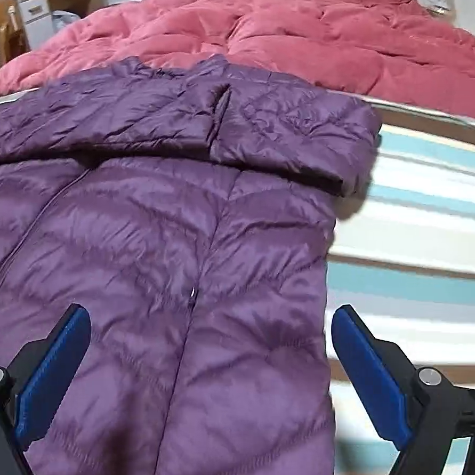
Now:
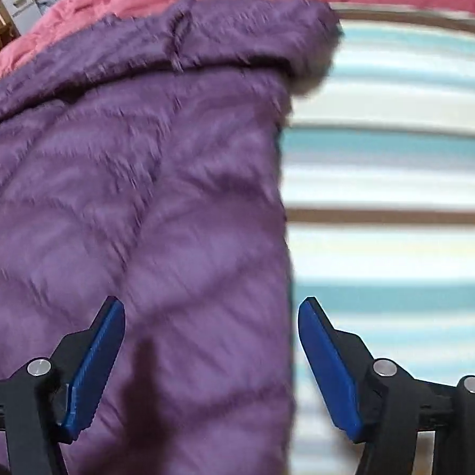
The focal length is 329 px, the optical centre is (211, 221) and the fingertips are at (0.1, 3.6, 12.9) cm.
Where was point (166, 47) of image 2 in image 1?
[206, 130]
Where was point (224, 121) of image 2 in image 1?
[272, 249]
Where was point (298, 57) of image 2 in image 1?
[351, 178]
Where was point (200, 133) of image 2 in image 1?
[246, 259]
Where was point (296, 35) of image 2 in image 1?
[347, 147]
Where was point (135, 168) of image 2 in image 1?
[169, 288]
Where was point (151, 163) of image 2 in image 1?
[188, 286]
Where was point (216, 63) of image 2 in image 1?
[261, 165]
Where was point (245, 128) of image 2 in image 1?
[296, 264]
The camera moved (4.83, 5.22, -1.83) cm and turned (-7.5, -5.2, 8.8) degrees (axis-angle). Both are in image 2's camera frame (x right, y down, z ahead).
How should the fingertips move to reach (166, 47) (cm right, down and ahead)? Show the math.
Match in image 1: (206, 130)
Lens distortion: too large to triangulate
Depth ~ 28.4 cm
Right of the camera ~ -4.3 cm
Down from the camera ~ -16.8 cm
From the fingertips = (right, down, depth) - fingertips = (-4.3, -16.8, 28.4) - (0.1, 3.6, 12.9) = (-4.4, -20.4, 15.5) cm
Between the fingers? no
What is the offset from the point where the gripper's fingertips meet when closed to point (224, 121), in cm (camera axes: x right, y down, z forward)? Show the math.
Match in image 1: (272, 249)
Lens distortion: small
Corrected for the turn = (272, 249) rotated by (7.5, 5.2, -8.8) degrees = (304, 194)
Disparity in x = 304 - 224 = 80 px
Pixels from centre = 304 - 211 = 93 px
Depth = (focal length * move right - pixels from centre * move ahead) / disparity = (329 * 4.83 - 93 * (-1.83)) / 80 = (1589.07 - (-170.19)) / 80 = 1759.26 / 80 = 22.0 cm
Right of the camera ~ 0.9 cm
Down from the camera ~ -6.9 cm
From the fingertips = (right, down, depth) - fingertips = (0.9, -6.9, 22.0) - (0.1, 3.6, 12.9) = (0.8, -10.5, 9.1) cm
Between the fingers? no
